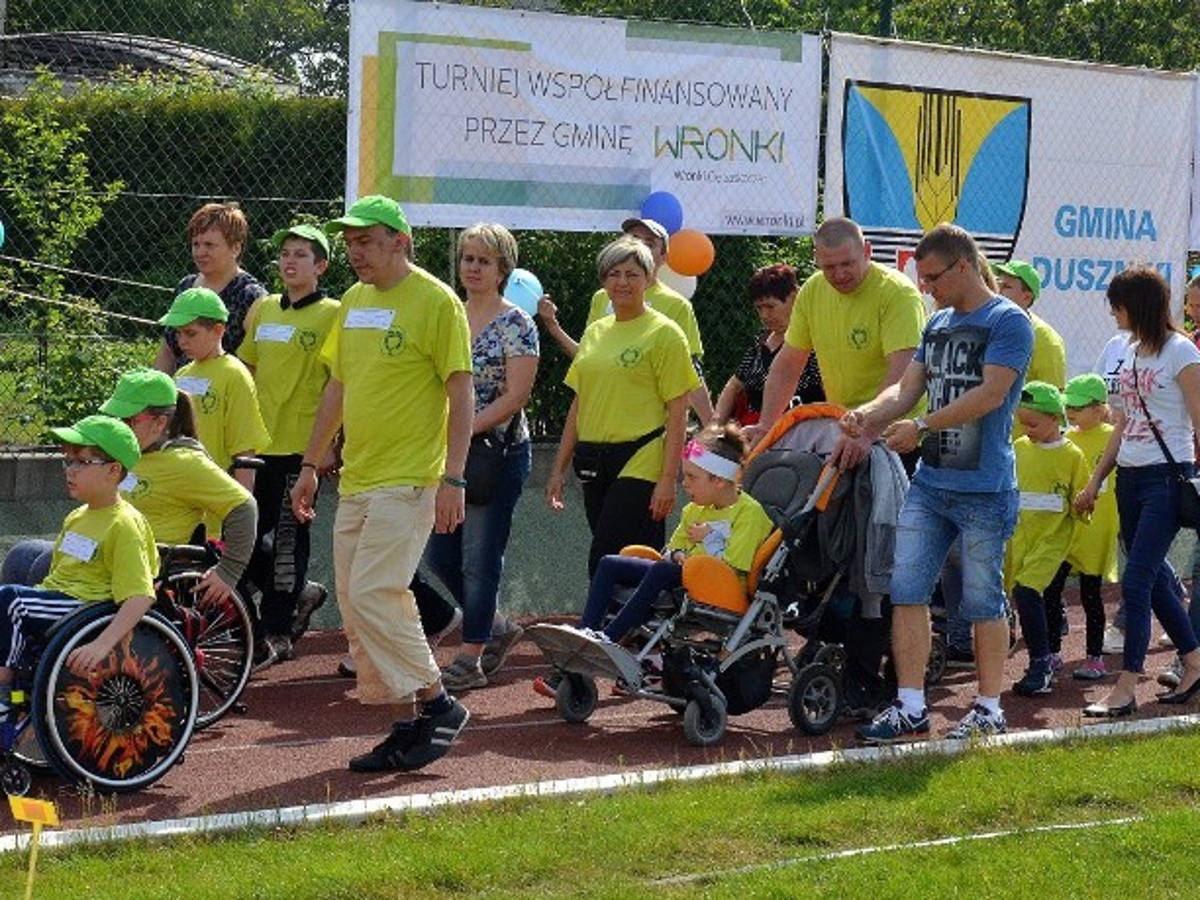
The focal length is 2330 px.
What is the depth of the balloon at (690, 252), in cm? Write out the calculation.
Endpoints: (667, 252), (715, 252)
True size ≈ 24.8 cm
Size in pixels = 715 - 667 = 48 px
Distance = focal length · true size / size in pixels = 2330 · 24.8 / 48 = 1203.8 cm
